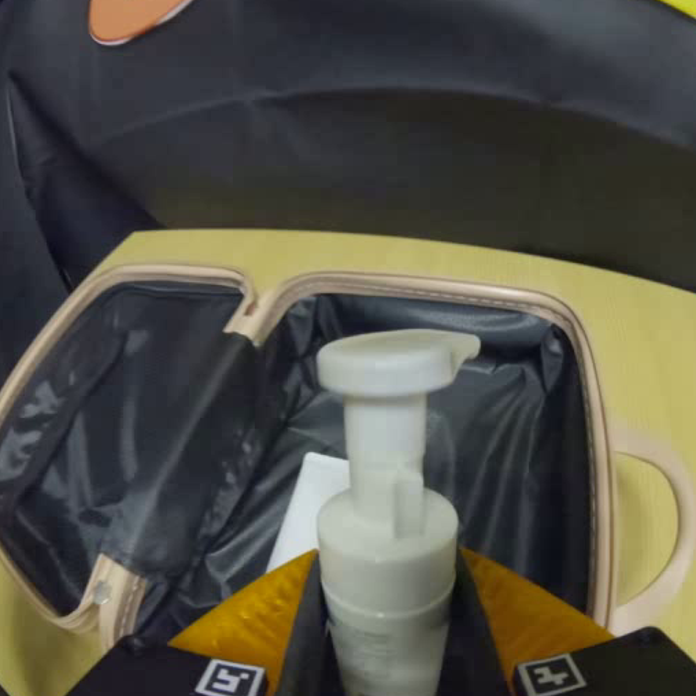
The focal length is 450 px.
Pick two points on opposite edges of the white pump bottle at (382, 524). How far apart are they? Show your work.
True span ≈ 3.3 cm
Opposite edges: (318, 518), (458, 532)
Apparent span = sqrt((458 - 318)^2 + (532 - 518)^2) = 141 px
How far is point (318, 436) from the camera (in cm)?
30.7
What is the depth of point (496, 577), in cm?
11.4
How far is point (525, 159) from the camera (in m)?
0.448
